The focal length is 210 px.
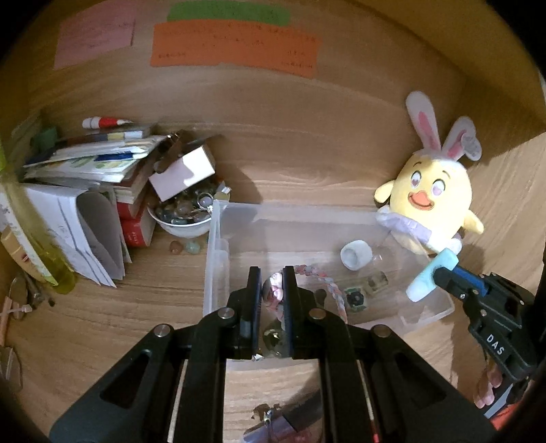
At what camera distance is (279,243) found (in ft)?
0.878

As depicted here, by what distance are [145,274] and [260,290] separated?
0.190m

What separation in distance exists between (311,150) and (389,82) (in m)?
0.174

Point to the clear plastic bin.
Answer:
(215, 259)

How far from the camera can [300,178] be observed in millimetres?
334

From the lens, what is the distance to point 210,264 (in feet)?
0.517

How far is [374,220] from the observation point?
266 mm

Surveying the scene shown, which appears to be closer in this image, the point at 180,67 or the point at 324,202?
the point at 180,67

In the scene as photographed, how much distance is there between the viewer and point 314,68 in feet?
0.712

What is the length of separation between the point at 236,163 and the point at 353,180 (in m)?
0.207

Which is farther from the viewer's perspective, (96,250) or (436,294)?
(436,294)

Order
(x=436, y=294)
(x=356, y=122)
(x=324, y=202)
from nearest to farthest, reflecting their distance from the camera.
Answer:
(x=436, y=294) → (x=356, y=122) → (x=324, y=202)

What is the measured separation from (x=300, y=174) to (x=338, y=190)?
0.084m

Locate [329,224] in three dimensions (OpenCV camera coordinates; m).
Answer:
(0.071, 0.004, 0.256)

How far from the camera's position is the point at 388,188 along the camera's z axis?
1.160 feet

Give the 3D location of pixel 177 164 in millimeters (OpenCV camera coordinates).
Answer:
(-103, -60, 204)

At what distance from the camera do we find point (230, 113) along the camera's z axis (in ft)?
0.804

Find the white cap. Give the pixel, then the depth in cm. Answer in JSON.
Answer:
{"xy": [356, 253], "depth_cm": 25.5}

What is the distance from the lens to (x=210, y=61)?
0.191 m
